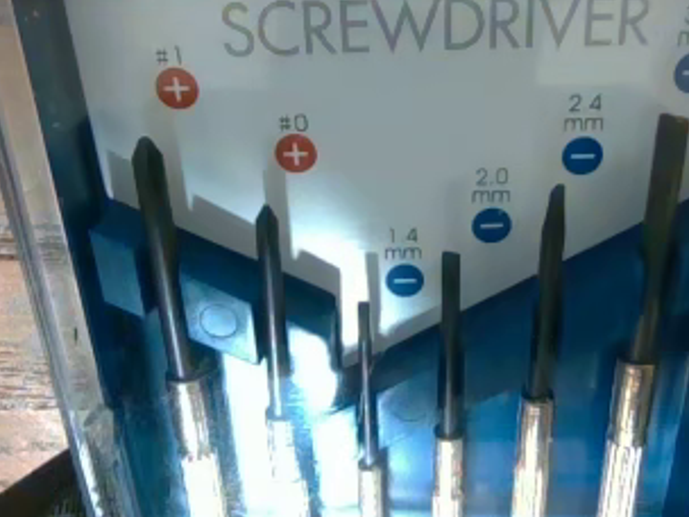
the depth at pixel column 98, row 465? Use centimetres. About 7.9 centimetres from the camera.
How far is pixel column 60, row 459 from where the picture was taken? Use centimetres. I'd estimate 8.4 centimetres.
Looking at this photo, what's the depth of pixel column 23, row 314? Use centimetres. That's 9.2 centimetres.
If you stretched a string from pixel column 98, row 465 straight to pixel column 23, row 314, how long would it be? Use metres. Approximately 0.023 metres.
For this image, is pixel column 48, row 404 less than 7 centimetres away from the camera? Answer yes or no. No.
